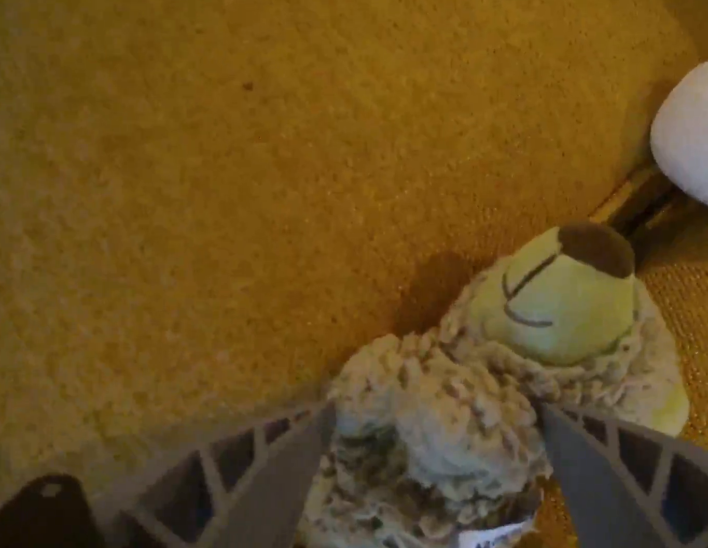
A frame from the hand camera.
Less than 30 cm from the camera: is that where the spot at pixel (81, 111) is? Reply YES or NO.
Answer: YES
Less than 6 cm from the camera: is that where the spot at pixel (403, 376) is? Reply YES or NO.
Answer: NO
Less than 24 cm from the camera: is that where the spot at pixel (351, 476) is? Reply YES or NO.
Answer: YES
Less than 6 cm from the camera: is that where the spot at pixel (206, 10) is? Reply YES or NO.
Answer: NO
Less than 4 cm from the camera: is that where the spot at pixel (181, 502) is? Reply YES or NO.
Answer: NO
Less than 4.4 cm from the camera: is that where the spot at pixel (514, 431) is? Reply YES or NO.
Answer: NO
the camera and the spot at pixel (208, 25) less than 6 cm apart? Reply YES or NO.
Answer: NO
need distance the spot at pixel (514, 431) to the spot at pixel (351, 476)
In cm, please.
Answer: 3.5
